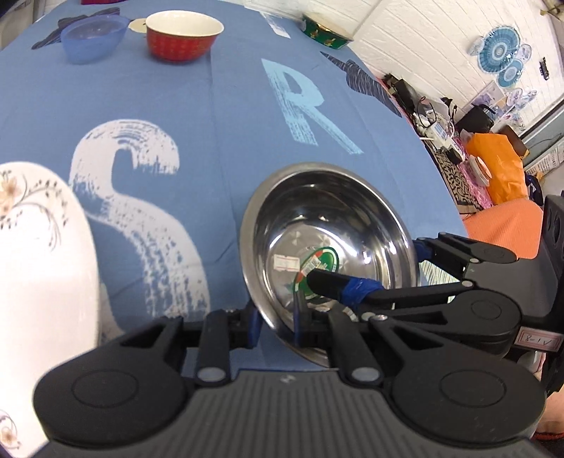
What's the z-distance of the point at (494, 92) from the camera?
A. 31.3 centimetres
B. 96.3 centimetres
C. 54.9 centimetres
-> B
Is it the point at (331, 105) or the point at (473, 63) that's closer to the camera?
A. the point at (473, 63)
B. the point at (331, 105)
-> B
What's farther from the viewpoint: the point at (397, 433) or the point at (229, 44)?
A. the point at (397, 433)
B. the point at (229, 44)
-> B
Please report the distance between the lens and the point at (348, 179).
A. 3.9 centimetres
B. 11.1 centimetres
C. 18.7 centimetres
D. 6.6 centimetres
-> C
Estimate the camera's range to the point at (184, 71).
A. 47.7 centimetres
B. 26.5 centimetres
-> B
